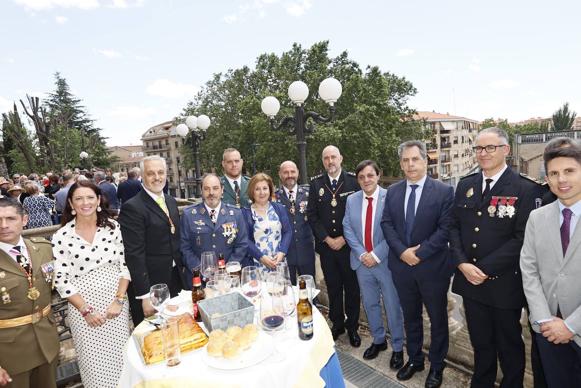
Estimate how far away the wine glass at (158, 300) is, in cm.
240.2
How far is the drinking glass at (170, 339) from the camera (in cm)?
198.1
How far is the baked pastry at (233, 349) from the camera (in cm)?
195.2
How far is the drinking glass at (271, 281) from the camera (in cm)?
260.4
